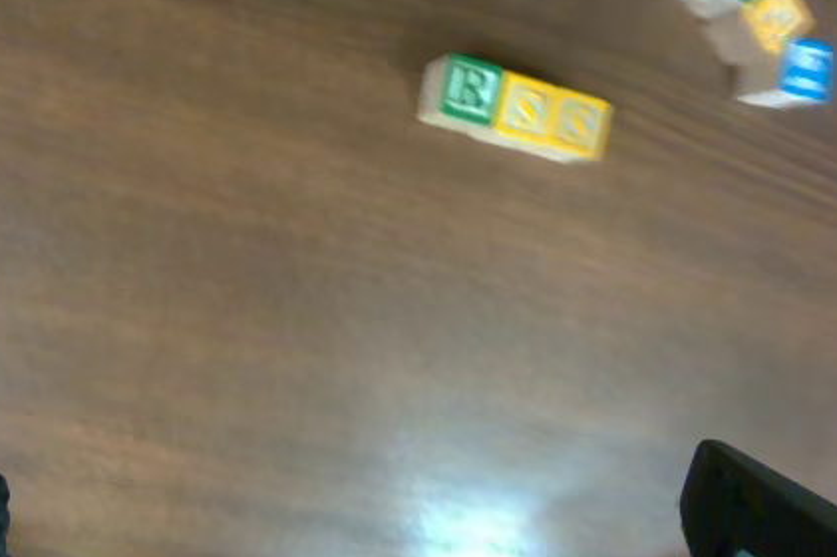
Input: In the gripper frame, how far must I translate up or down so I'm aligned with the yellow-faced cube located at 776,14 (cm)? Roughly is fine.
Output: 4 up
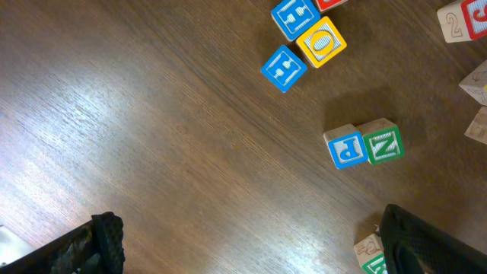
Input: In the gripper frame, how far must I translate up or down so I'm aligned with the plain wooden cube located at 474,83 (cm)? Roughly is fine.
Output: 2 up
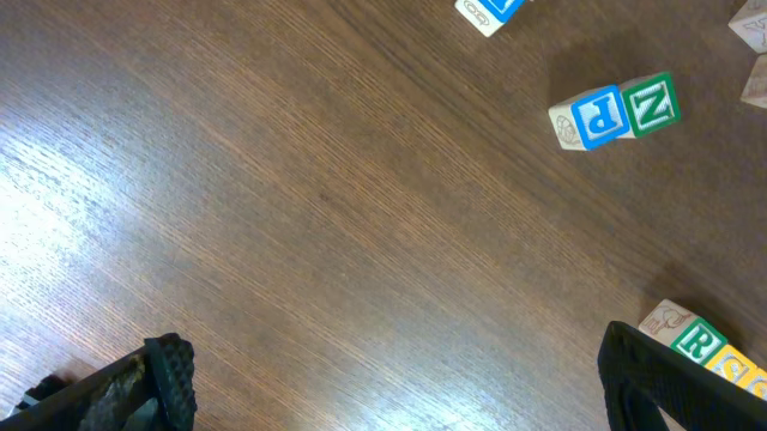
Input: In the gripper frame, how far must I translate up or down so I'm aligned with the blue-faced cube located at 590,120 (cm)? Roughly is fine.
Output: 2 up
